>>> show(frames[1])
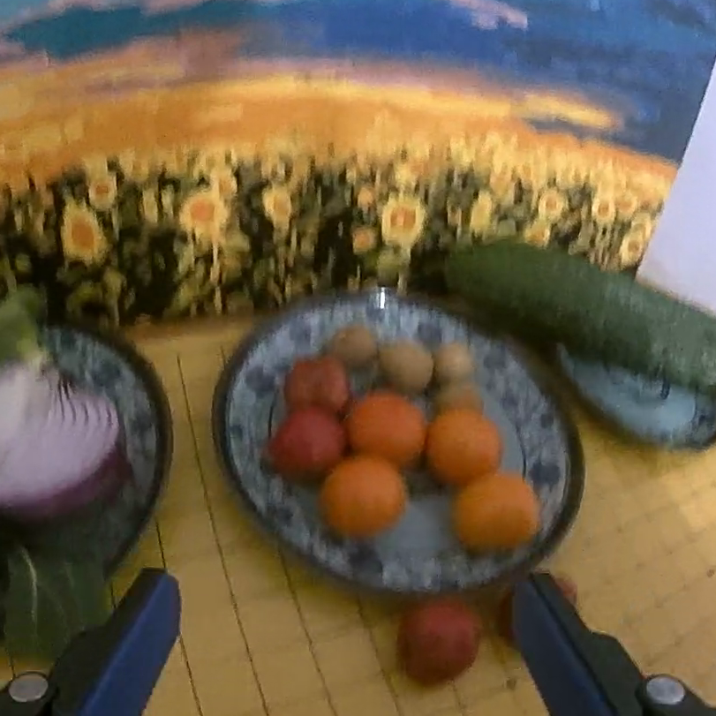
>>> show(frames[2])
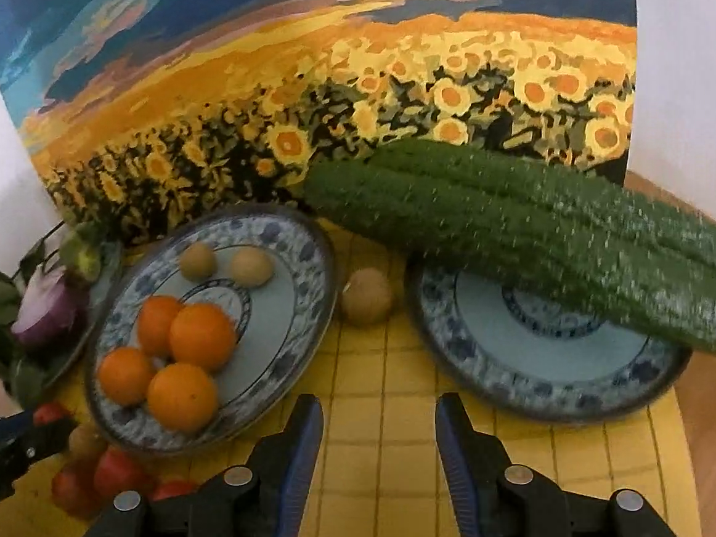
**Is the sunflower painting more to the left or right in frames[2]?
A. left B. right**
A

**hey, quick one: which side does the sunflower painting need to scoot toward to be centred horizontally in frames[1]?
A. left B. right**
B

